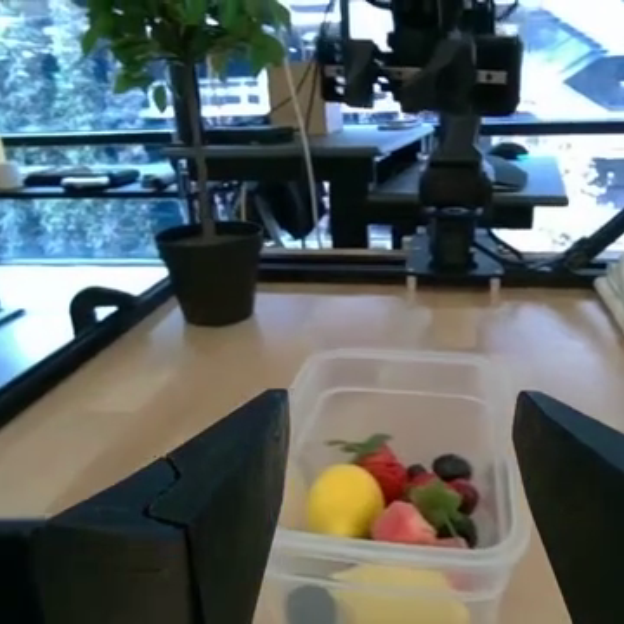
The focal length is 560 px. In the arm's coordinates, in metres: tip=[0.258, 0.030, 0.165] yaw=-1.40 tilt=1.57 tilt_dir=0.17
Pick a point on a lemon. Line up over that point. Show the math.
Lemon: at (344, 494)
Spot straight below the gripper: below the image
Gap right in the image ≈ -0.019 m
Gap up in the image ≈ 0.150 m
Image right, in the arm's axes = (cos(yaw), sin(yaw)) = (cos(-1.40), sin(-1.40)) = (0.170, -0.985)
Image up, in the arm's axes = (-sin(yaw), cos(yaw)) = (0.985, 0.170)
Move = gap right × image right + gap up × image up = -0.019 × (0.170, -0.985) + 0.150 × (0.985, 0.170) = (0.145, 0.044) m
New position = tip + move = (0.258, 0.030) + (0.145, 0.044) = (0.403, 0.074) m
Distance to move = √(0.145² + 0.044²) = 0.152 m
Lined up already (within 0.02 m)? 0.152 ≥ 0.02, so no
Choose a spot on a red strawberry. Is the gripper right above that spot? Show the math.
Red strawberry: at (472, 500)
Spot straight below the gripper: below the image
Gap right in the image ≈ 0.049 m
Gap up in the image ≈ 0.151 m
Image right, in the arm's axes = (cos(yaw), sin(yaw)) = (cos(-1.40), sin(-1.40)) = (0.170, -0.985)
Image up, in the arm's axes = (-sin(yaw), cos(yaw)) = (0.985, 0.170)
Move = gap right × image right + gap up × image up = 0.049 × (0.170, -0.985) + 0.151 × (0.985, 0.170) = (0.157, -0.023) m
New position = tip + move = (0.258, 0.030) + (0.157, -0.023) = (0.415, 0.007) m
Distance to move = √(0.157² + (-0.023)²) = 0.159 m
Lined up (within 0.02 m)? 0.159 ≥ 0.02, so no
